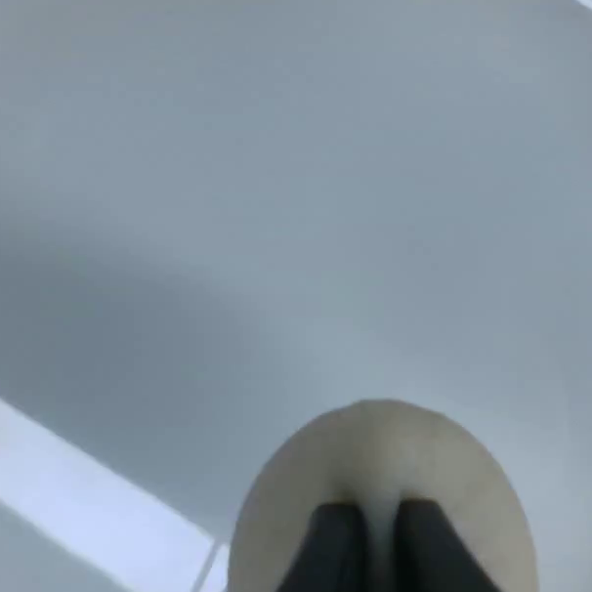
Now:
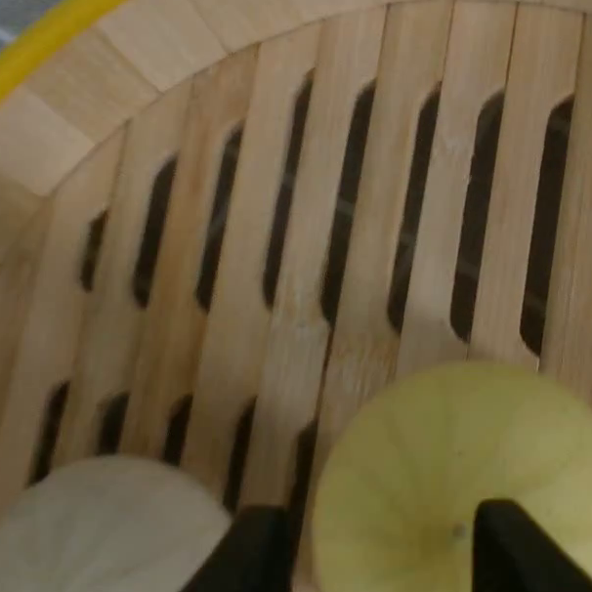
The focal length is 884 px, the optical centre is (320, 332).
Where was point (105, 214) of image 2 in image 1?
out of view
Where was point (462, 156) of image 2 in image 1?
out of view
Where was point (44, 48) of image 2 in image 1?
out of view
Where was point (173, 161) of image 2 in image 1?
out of view
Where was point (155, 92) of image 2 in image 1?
out of view
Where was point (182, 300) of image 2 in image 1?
out of view
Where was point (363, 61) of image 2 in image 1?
out of view
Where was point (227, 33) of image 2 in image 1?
out of view
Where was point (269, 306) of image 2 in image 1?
out of view
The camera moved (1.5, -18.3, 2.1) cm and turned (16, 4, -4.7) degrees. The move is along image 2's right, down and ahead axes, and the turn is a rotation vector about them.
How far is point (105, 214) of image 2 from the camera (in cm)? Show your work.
In image 1: out of view, so can't triangulate
Depth: about 20.8 cm
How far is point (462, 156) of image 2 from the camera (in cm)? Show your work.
In image 1: out of view, so can't triangulate
Depth: about 19.1 cm
